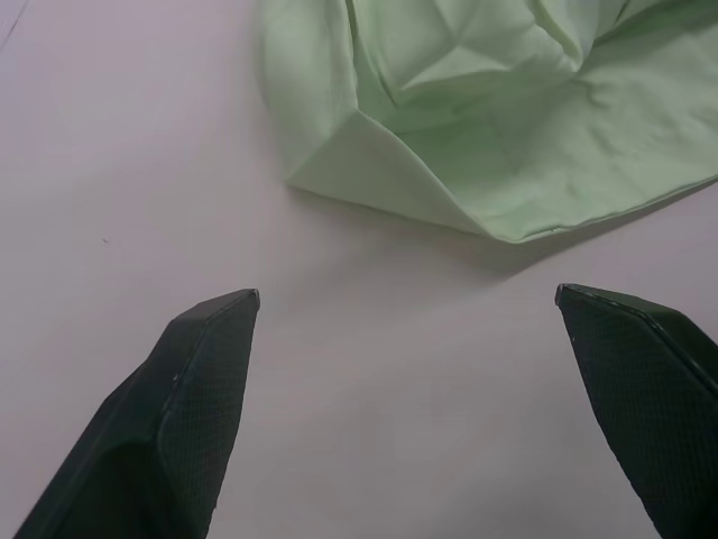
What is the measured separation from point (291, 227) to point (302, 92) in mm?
52

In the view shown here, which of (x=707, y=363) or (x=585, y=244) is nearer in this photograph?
(x=707, y=363)

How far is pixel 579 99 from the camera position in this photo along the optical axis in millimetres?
158

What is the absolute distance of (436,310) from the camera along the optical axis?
0.16m

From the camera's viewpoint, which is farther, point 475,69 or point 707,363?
point 475,69

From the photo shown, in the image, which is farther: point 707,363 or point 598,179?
point 598,179

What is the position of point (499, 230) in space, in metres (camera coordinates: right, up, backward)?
(0.050, 0.014, -0.157)

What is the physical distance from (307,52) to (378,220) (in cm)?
6.6

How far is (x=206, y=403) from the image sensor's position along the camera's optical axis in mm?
69

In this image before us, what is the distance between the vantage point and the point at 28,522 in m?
0.05

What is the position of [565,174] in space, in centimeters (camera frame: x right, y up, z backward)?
(7.3, 3.4, -15.6)

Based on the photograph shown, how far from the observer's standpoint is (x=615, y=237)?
0.16m

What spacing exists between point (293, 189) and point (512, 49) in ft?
0.32

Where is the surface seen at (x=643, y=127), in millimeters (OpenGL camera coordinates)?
(101, 51, -155)

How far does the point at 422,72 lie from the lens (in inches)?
5.45

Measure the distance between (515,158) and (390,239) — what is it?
0.178 ft

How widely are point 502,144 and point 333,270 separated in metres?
0.08

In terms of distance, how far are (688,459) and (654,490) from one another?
0.01 m

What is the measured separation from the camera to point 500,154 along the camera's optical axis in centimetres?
15.9

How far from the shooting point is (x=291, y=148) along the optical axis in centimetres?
16.8

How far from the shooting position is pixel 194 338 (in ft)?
0.23
